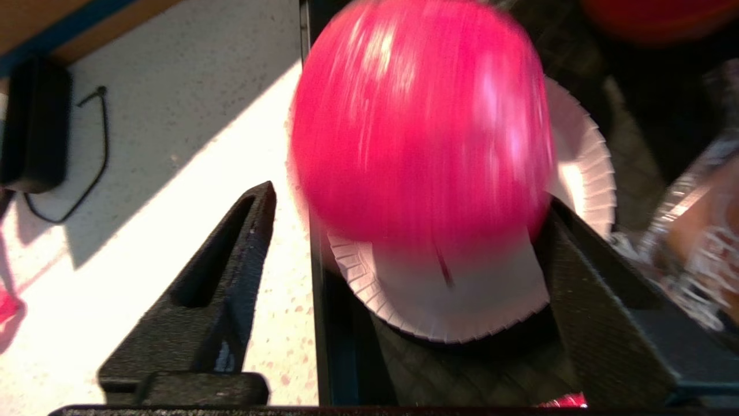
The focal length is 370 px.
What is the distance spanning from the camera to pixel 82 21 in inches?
10.31

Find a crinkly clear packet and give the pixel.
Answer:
(698, 231)

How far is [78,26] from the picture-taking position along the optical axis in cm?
26.4

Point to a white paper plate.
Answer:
(455, 300)

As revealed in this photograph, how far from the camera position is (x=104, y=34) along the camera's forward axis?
0.28 meters

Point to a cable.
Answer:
(106, 138)
